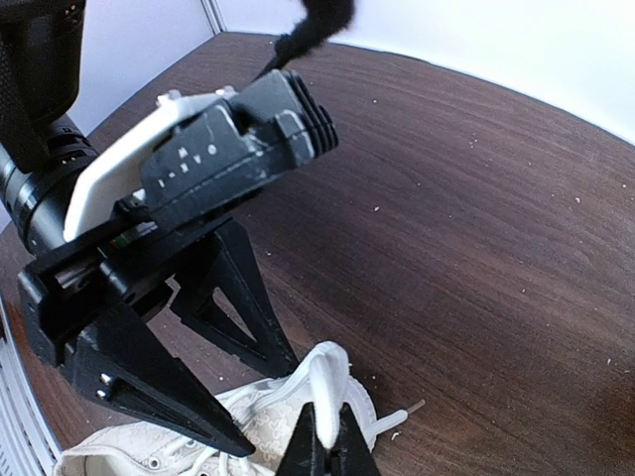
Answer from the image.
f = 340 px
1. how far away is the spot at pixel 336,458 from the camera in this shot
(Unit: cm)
6.6 cm, roughly.
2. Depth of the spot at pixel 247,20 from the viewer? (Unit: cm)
64.2 cm.
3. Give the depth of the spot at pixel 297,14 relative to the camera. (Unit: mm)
I'd estimate 558 mm.
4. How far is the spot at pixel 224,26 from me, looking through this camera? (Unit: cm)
It's roughly 69.4 cm from the lens.
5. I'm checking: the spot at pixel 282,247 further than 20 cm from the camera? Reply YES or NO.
YES.
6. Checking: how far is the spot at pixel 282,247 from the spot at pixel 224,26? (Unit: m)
Around 0.677 m.
